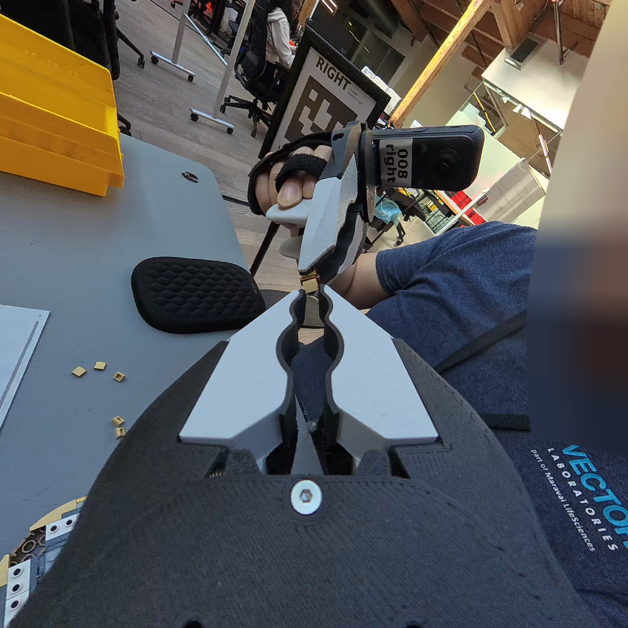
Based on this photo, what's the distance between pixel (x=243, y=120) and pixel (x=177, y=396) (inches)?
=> approx. 152.8 inches
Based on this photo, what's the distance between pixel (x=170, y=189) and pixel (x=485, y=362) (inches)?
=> approx. 23.2 inches
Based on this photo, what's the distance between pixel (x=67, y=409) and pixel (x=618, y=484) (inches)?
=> approx. 18.2 inches
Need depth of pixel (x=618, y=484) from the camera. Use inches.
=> approx. 8.1 inches
